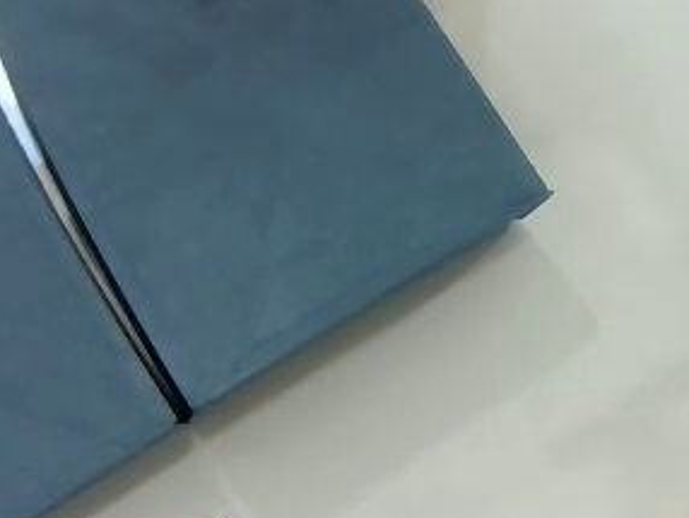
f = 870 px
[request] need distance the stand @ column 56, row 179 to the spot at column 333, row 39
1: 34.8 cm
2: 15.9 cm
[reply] 2
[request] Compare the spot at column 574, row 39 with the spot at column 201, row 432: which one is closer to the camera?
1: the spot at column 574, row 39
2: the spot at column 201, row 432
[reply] 2
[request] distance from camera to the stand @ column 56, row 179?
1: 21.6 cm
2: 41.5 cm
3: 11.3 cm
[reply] 2
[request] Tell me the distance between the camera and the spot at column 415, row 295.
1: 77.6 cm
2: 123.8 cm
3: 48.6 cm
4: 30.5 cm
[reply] 3
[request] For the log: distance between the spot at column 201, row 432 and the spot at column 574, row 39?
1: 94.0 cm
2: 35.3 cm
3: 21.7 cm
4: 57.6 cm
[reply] 2
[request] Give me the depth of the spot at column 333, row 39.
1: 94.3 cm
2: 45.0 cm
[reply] 2
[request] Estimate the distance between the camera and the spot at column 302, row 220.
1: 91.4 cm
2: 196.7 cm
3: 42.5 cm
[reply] 3
